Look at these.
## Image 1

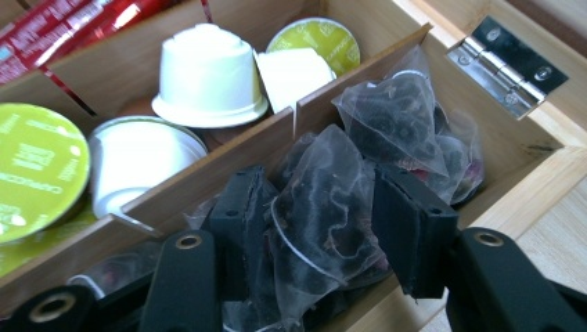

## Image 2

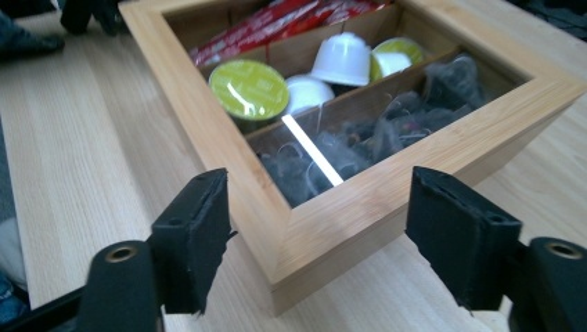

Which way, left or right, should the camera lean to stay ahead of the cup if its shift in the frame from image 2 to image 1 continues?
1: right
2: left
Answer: 2
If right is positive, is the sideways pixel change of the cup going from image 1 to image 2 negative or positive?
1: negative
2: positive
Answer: 2
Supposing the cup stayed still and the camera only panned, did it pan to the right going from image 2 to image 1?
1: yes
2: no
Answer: 1
